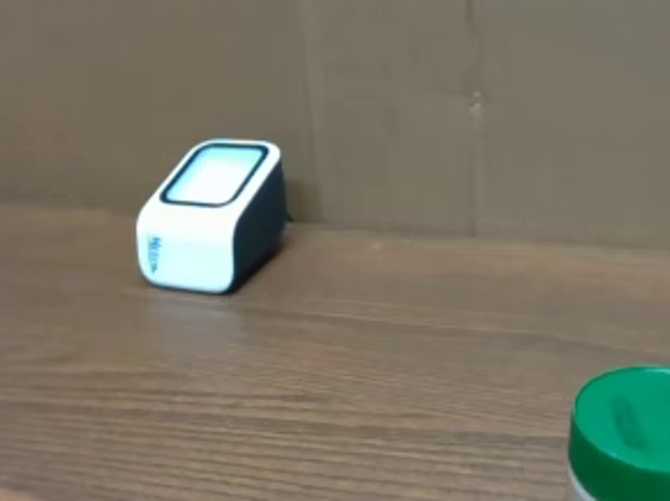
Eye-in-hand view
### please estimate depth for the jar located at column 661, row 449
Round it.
26 centimetres

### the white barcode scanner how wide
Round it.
12 centimetres

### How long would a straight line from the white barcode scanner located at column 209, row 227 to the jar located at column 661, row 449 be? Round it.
39 centimetres

